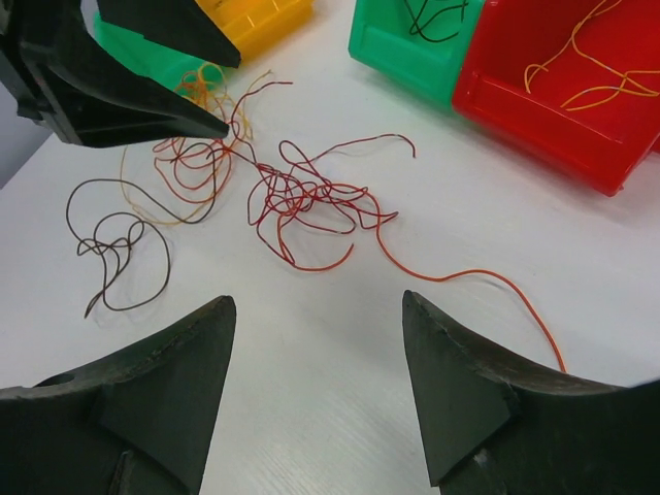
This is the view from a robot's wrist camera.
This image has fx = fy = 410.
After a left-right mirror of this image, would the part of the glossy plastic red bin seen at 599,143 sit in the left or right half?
left
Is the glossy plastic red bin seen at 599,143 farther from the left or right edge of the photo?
left
